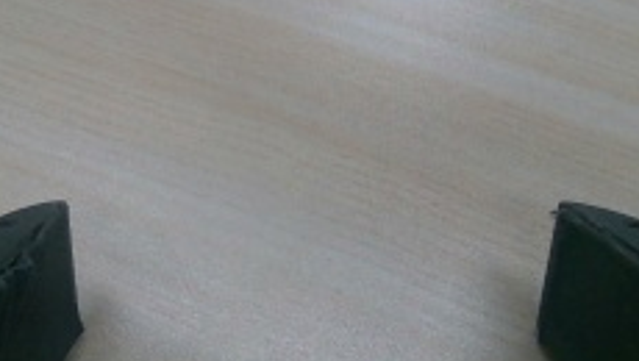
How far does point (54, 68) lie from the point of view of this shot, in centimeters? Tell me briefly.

In camera coordinates, point (54, 68) has a depth of 13.4 cm.

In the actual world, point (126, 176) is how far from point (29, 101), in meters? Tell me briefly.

Measured point to point, point (126, 176) and point (29, 101) are 0.031 m apart.

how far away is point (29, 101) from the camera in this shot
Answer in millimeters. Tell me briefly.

From where the picture was taken, point (29, 101) is about 129 mm away.

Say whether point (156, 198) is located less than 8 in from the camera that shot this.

Yes

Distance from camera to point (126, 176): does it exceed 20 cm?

No

